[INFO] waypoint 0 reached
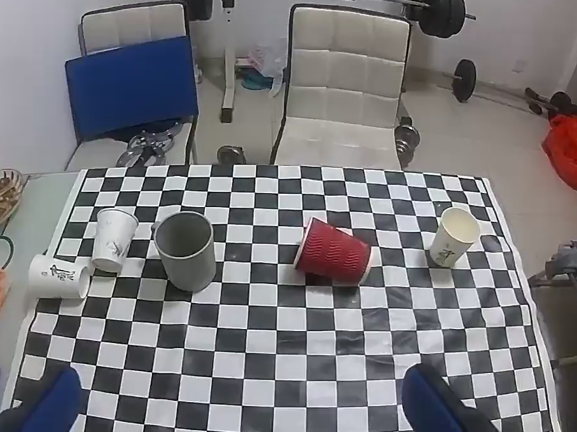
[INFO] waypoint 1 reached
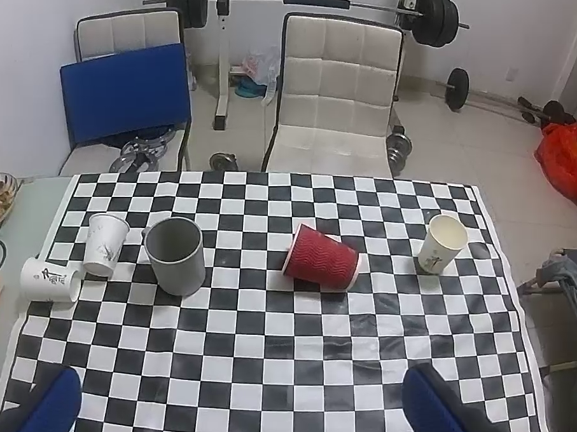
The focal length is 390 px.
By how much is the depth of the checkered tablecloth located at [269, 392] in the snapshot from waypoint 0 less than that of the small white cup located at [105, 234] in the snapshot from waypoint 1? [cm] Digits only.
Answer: 10.4
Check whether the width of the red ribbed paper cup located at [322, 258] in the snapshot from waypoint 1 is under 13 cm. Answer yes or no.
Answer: yes
